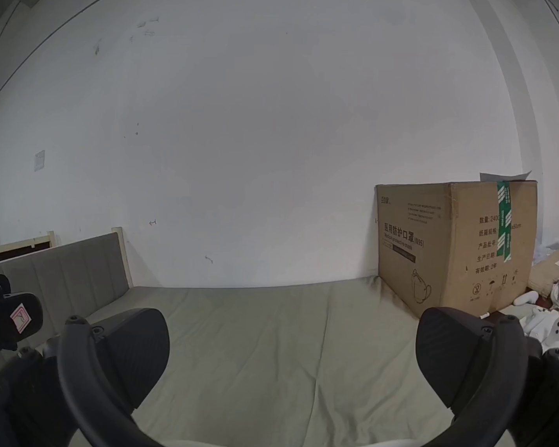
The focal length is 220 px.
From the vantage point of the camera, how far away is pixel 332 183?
1.11 m

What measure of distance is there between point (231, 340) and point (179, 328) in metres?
0.23

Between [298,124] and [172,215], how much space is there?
2.777ft

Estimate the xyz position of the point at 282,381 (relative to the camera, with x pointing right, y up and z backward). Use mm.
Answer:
(2, -425, -501)

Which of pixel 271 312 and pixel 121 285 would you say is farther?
pixel 121 285

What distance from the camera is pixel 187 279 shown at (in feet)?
3.96

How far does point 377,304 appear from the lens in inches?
33.12

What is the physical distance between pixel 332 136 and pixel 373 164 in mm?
266

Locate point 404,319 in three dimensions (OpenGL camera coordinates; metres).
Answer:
(0.454, -0.366, -0.692)

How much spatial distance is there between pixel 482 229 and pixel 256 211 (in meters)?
0.99

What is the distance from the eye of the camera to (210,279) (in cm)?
120.1

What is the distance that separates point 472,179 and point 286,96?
1287 mm

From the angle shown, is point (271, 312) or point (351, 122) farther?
point (351, 122)

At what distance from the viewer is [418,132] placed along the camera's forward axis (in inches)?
40.98

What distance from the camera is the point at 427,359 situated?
67 millimetres

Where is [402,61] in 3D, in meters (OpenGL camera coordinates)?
(0.747, 0.981, -0.973)

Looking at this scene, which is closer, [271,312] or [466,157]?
[271,312]

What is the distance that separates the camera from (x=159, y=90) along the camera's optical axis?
105.6 centimetres

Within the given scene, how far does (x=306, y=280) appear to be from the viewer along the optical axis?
118.4cm

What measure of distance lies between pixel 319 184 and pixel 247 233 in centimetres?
45.3

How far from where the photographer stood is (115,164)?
1.12 m
